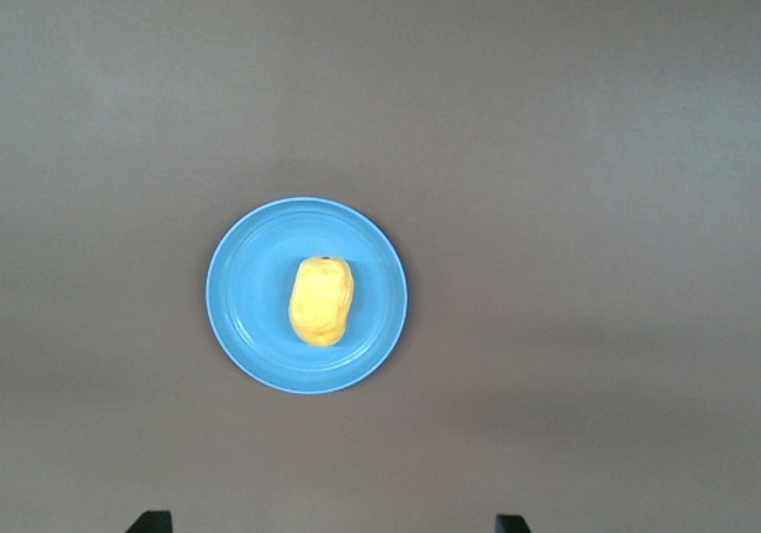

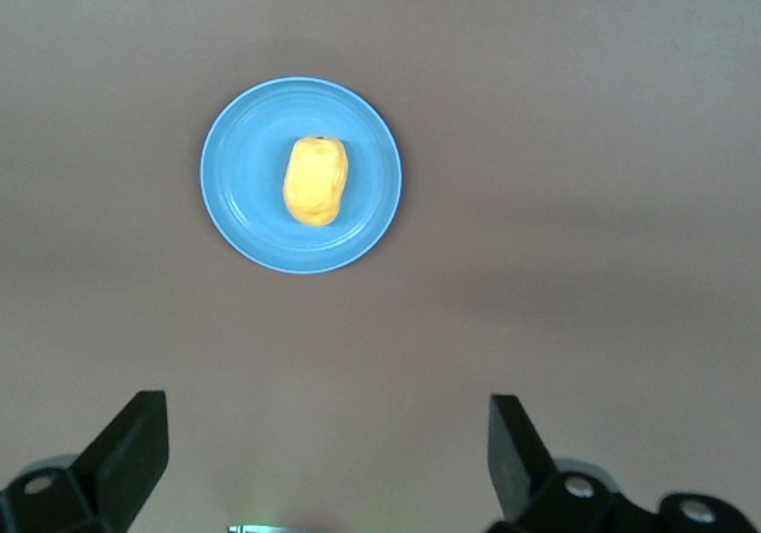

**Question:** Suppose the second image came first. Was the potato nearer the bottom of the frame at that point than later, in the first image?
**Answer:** No.

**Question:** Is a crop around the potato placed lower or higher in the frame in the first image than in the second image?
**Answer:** Lower.

